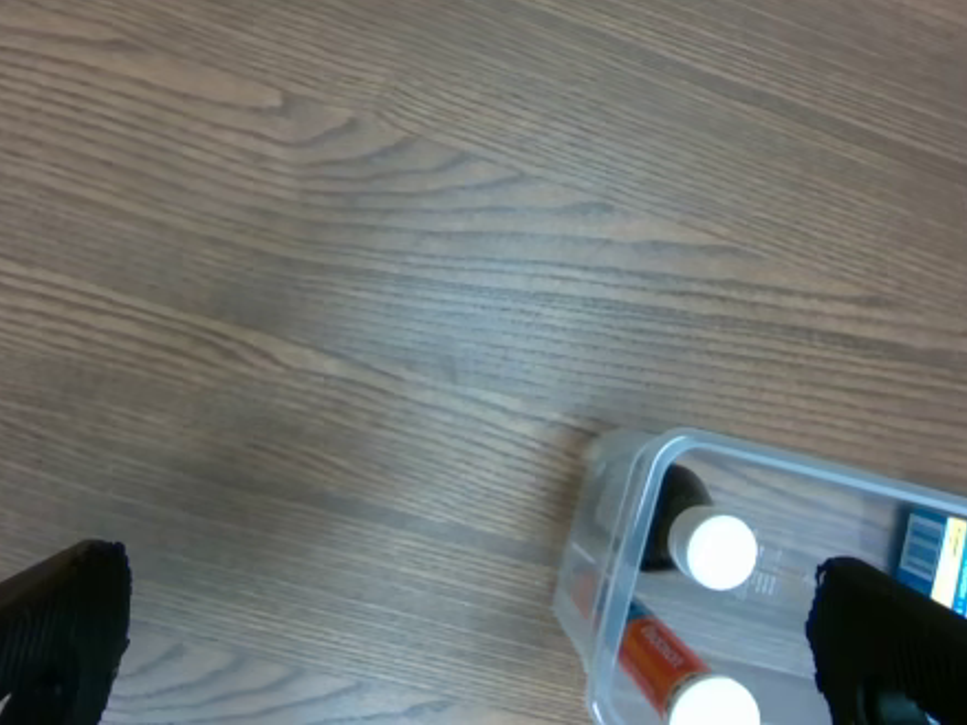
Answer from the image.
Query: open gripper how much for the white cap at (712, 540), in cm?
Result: 3.5cm.
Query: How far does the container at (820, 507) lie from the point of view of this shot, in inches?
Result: 16.5in.
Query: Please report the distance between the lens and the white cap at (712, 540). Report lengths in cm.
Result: 28.1cm.
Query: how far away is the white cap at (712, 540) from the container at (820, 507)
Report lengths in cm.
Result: 17.7cm.
